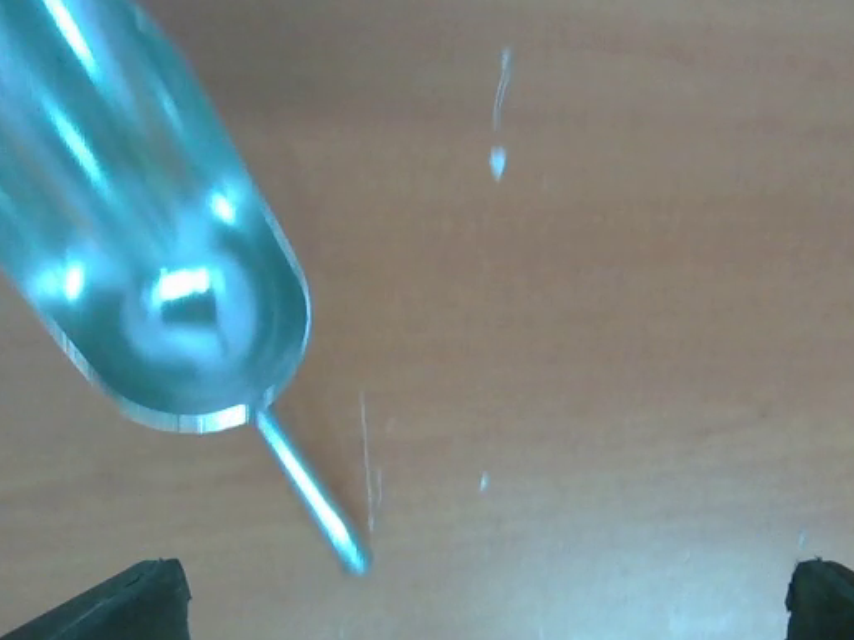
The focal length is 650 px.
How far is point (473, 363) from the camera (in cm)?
21.8
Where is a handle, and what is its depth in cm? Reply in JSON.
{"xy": [327, 514], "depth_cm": 21.4}
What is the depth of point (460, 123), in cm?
20.9
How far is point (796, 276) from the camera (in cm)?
23.7
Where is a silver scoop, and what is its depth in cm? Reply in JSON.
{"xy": [110, 191], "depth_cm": 18.8}
